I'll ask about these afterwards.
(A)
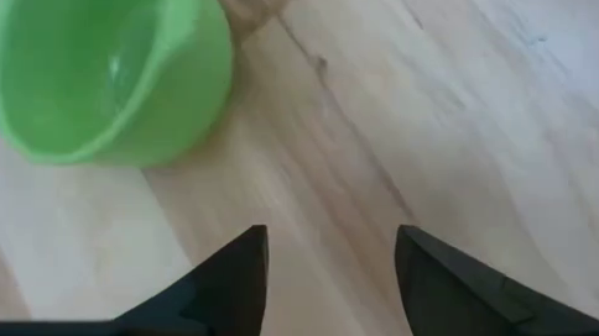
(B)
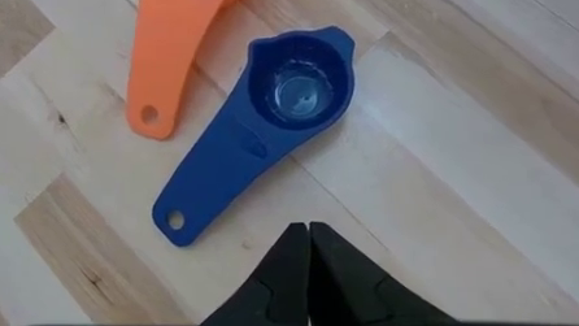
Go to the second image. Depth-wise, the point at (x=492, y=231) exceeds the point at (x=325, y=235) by 11.1 centimetres.
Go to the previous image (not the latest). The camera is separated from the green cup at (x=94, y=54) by 15.0 centimetres.
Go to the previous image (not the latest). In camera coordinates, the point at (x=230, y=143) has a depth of 14.1 centimetres.
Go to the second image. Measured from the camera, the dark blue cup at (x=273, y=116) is 21.5 centimetres away.
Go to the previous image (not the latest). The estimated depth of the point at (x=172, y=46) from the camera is 10.7 centimetres.
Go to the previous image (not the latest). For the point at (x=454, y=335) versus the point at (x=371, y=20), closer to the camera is the point at (x=454, y=335).
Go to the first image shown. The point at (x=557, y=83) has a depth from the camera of 10.5 centimetres.
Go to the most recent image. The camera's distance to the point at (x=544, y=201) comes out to 20.9 centimetres.
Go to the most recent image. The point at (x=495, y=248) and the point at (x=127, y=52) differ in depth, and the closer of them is the point at (x=495, y=248).
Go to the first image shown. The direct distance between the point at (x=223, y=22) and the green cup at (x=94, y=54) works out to 5.6 centimetres.
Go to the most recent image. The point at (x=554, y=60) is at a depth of 22.3 centimetres.
